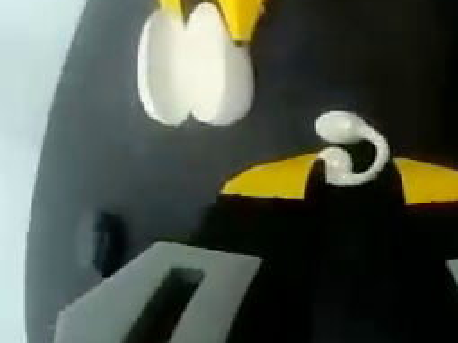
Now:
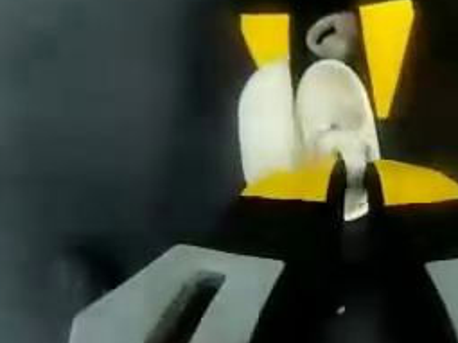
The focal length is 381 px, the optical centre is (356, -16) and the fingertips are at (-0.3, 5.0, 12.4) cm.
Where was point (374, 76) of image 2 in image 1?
[225, 3]
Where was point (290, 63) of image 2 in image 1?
[182, 11]
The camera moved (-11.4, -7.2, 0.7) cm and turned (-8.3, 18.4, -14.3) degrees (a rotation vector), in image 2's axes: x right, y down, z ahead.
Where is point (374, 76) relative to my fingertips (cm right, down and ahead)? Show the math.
In image 1: (225, 3)
Lens distortion: small
Corrected for the turn = (225, 3) rotated by (8.3, -18.4, 14.3) degrees = (71, -111)
Disparity in x = 71 - 374 = -303 px
Pixels from centre = 71 - 356 = -285 px
Depth = (focal length * move right - pixels from centre * move ahead) / disparity = (381 * (-11.4) - (-285) * 0.7) / (-303) = (-4343.4 - (-199.5)) / (-303) = -4143.9 / (-303) = 13.7 cm
Right of the camera = (x - centre x) * depth / focal length = (374 - 356) * 13.7 / 381 = 0.6 cm
Down from the camera = (y - centre y) * depth / focal length = (76 - (-16)) * 13.7 / 381 = 3.3 cm
Offset = (right, down, depth) - fingertips = (0.6, 3.3, 13.7) - (-0.3, 5.0, 12.4) = (0.9, -1.7, 1.3) cm
If I closed now, would that point be between the fingertips? maybe
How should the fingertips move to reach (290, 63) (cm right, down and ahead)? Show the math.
In image 1: (182, 11)
Lens distortion: large, but it mostly cancels out here
Corrected for the turn = (182, 11) rotated by (8.3, -18.4, 14.3) degrees = (6, -117)
Disparity in x = 6 - 290 = -284 px
Pixels from centre = 6 - 356 = -350 px
Depth = (focal length * move right - pixels from centre * move ahead) / disparity = (381 * (-11.4) - (-350) * 0.7) / (-284) = (-4343.4 - (-245)) / (-284) = -4098.4 / (-284) = 14.4 cm
Right of the camera: about -2.6 cm
Down from the camera: about 3.1 cm
Offset = (right, down, depth) - fingertips = (-2.6, 3.1, 14.4) - (-0.3, 5.0, 12.4) = (-2.3, -1.9, 2.0) cm
If I closed now, would that point be between the fingertips? no
